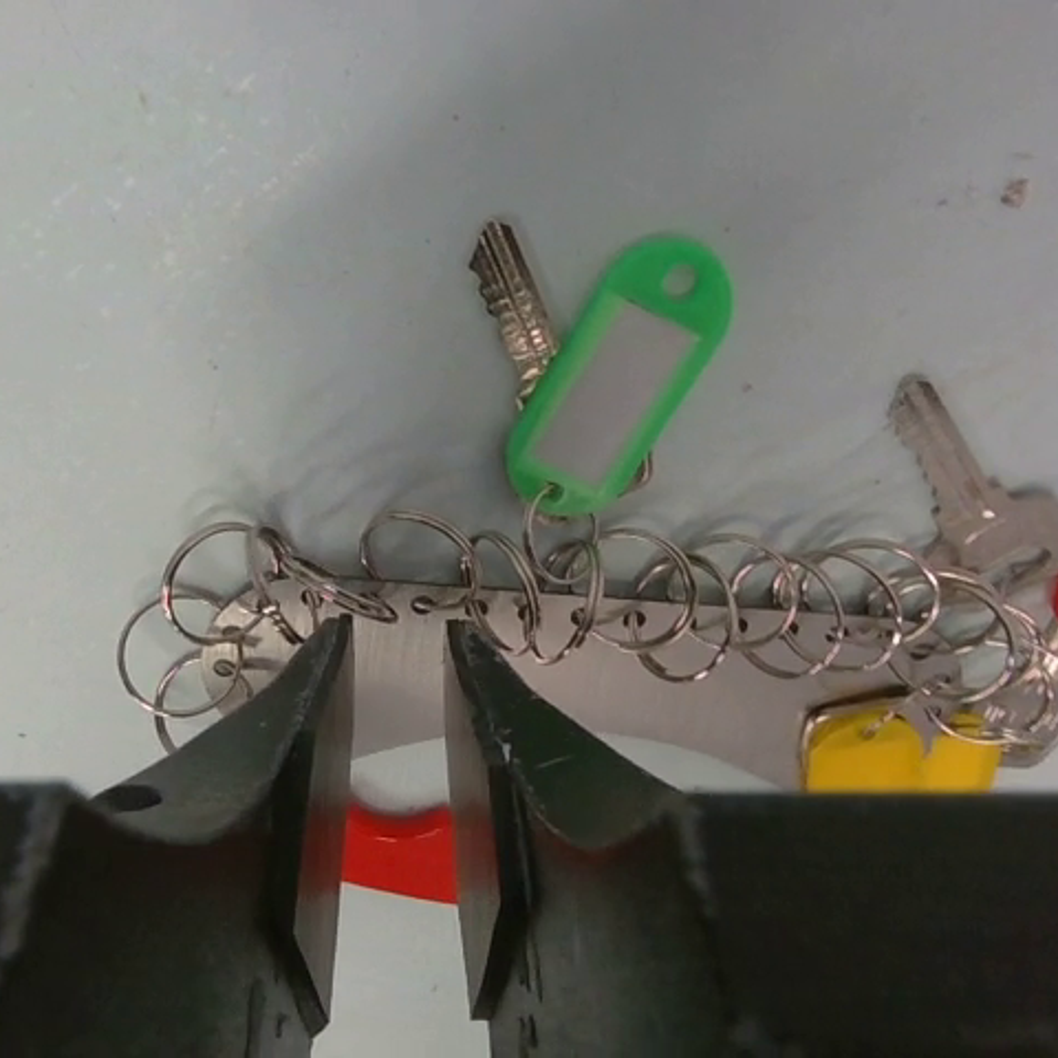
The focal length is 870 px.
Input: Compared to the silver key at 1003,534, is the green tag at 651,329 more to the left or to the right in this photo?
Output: left
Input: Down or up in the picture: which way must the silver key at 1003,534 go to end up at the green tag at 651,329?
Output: up
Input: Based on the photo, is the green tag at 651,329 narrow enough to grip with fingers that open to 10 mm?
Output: no
